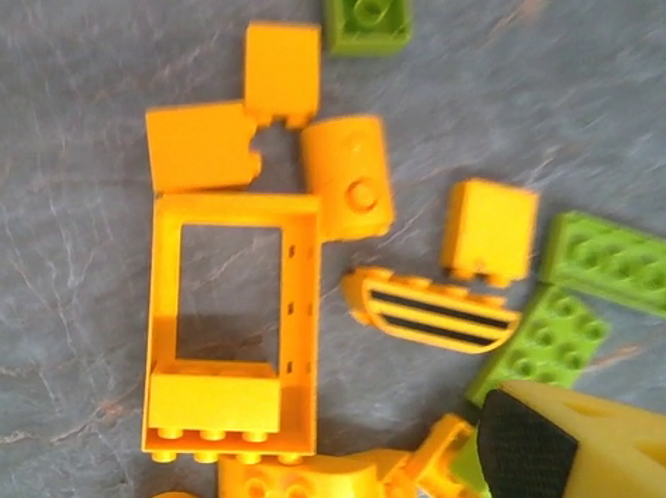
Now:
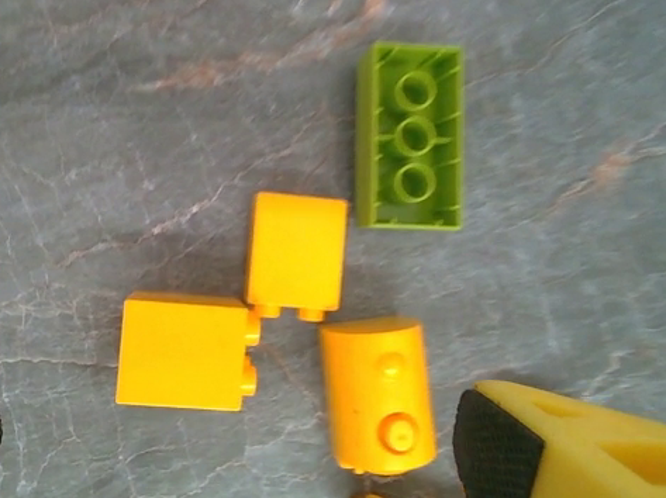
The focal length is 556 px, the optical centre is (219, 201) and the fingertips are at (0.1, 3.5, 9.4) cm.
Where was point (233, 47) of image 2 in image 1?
out of view
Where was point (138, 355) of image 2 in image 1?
[163, 152]
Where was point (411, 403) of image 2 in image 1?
[371, 168]
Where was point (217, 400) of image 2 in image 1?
[228, 174]
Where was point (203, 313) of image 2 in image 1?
[211, 111]
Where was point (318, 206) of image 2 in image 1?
[296, 32]
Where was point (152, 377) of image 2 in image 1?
[177, 167]
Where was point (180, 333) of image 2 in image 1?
[194, 124]
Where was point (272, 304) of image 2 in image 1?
[265, 110]
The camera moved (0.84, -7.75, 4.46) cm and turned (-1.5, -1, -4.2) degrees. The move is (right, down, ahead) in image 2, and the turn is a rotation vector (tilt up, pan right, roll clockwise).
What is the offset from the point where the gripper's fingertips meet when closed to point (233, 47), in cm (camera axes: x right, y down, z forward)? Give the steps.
Same point in image 1: out of view, so can't triangulate
Estimated depth: about 21.0 cm
Right of the camera = (x - centre x) * depth / focal length = (233 - 219) * 21.0 / 556 = 0.5 cm
Down from the camera = (y - centre y) * depth / focal length = (47 - 201) * 21.0 / 556 = -5.8 cm
Offset = (right, down, depth) - fingertips = (0.5, -5.8, 21.0) - (0.1, 3.5, 9.4) = (0.4, -9.3, 11.6) cm
Is that point where the fingertips would close? no
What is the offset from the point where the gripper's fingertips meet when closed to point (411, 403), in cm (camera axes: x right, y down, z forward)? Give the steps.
Same point in image 1: (371, 168)
Lens distortion: small
Corrected for the turn = (371, 168) rotated by (1.5, 1, 4.2) degrees = (384, 165)
Parallax in y = 165 - 403 = -238 px
Pixels from centre = 165 - 201 = -36 px
Depth = (focal length * move down - pixels from centre * move ahead) / parallax = (556 * (-7.75) - (-36) * 4.46) / (-238) = (-4309 - (-160.56)) / (-238) = -4148.44 / (-238) = 17.4 cm
Right of the camera = (x - centre x) * depth / focal length = (411 - 219) * 17.4 / 556 = 6.0 cm
Down from the camera = (y - centre y) * depth / focal length = (403 - 201) * 17.4 / 556 = 6.3 cm
Offset = (right, down, depth) - fingertips = (6.0, 6.3, 17.4) - (0.1, 3.5, 9.4) = (5.9, 2.8, 8.0) cm
Is that point where the fingertips would close? no
